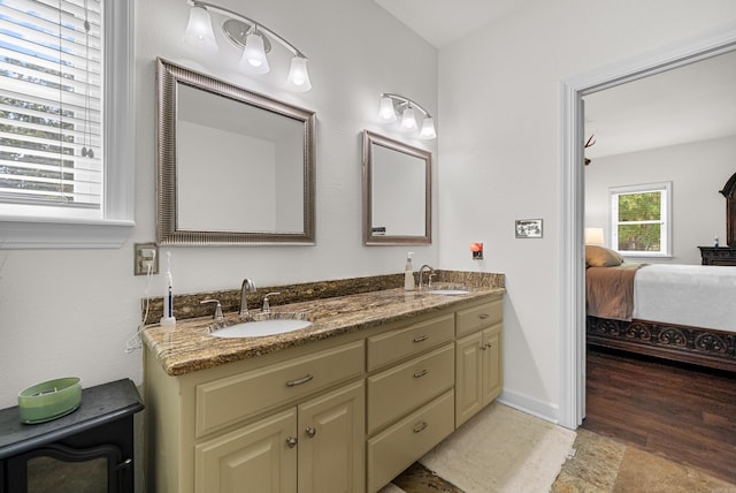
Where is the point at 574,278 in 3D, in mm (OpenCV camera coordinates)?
(1313, 201, 2133)

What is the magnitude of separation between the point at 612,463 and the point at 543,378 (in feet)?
1.87

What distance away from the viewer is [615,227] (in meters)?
6.19

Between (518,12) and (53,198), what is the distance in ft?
9.57

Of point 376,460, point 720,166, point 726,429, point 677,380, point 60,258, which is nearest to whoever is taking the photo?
point 60,258

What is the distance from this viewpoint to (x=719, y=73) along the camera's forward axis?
3.06m

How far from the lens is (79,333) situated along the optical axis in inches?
48.4

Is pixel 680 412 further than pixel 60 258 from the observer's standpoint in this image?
Yes

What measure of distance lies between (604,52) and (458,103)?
989 mm

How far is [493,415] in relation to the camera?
7.53 ft

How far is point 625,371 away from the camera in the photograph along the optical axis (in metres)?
3.01

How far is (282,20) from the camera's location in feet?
5.98

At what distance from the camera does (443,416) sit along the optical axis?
1.84 metres

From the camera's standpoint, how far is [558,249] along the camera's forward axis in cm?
217

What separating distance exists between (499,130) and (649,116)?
318 centimetres

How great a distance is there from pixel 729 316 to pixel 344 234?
3315mm

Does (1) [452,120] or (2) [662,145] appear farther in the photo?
(2) [662,145]

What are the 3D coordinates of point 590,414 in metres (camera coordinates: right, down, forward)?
(1.52, 1.15, 2.29)

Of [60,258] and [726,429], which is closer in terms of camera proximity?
[60,258]

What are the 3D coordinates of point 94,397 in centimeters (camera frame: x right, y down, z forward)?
(-93, 52, 115)

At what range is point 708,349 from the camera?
2.93m

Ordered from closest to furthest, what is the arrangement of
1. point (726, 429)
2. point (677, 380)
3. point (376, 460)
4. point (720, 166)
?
point (376, 460)
point (726, 429)
point (677, 380)
point (720, 166)

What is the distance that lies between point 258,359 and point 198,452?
0.29 m
